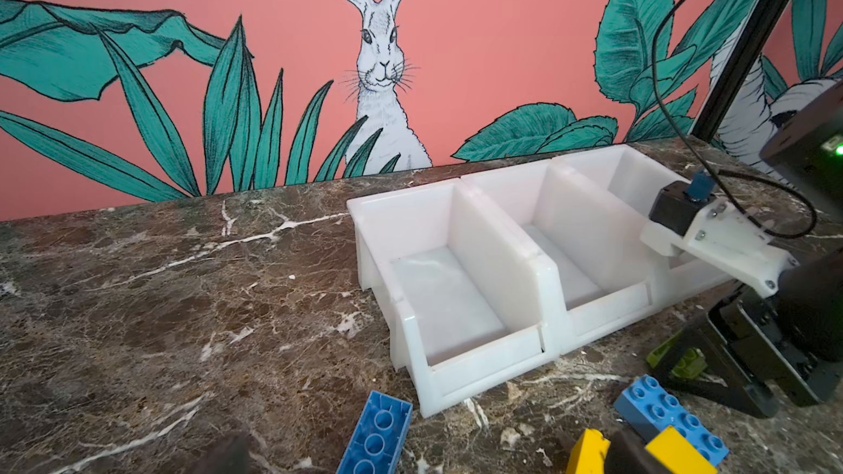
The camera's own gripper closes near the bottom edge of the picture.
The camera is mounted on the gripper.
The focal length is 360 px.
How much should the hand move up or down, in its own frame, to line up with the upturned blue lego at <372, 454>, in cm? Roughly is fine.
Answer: 13 cm down
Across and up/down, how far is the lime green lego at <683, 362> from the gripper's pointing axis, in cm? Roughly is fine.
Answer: 21 cm to the right, then 12 cm down
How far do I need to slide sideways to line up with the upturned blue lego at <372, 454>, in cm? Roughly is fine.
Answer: 3 cm to the left
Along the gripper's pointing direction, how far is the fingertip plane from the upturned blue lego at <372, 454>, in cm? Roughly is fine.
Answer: 9 cm
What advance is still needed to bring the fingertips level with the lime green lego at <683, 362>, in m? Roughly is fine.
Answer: 0.15 m
